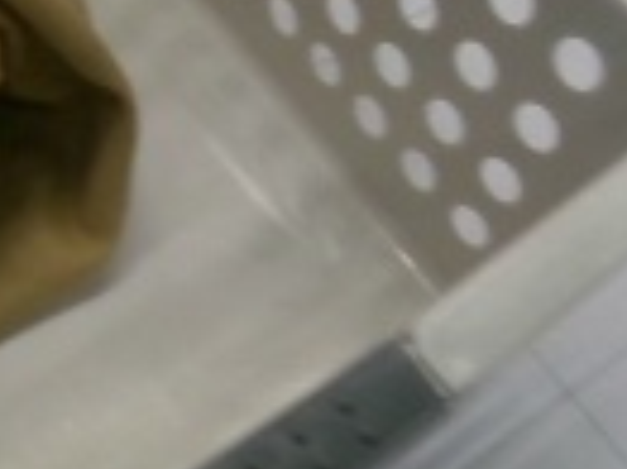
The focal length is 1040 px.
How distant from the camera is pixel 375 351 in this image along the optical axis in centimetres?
11.8

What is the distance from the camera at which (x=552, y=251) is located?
129 mm

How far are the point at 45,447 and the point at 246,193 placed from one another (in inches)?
2.72

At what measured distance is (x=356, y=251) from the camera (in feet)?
0.72

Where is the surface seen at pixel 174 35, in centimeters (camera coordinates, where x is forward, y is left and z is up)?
(24.0, 3.2, 4.6)

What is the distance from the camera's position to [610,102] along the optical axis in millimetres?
161

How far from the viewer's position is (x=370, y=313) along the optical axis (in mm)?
214

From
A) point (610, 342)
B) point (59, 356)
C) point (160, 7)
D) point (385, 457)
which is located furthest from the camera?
point (160, 7)

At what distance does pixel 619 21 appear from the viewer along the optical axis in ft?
0.51

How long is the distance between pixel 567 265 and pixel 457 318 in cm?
1.6

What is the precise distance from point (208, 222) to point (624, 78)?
0.304 feet

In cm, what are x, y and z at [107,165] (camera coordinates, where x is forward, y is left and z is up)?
(19.6, 3.9, 1.3)

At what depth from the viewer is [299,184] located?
0.23 meters

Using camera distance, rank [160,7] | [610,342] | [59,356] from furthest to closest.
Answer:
[160,7]
[610,342]
[59,356]

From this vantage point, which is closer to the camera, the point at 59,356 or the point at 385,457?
the point at 385,457

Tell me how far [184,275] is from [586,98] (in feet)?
0.28

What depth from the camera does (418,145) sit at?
20.2 centimetres

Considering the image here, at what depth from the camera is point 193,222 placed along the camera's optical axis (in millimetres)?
217

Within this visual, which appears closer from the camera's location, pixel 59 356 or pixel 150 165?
pixel 59 356

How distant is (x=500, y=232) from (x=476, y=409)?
3.8 cm

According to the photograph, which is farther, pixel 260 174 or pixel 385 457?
pixel 260 174

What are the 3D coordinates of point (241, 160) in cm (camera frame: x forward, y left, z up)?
(22.7, 1.6, 1.6)
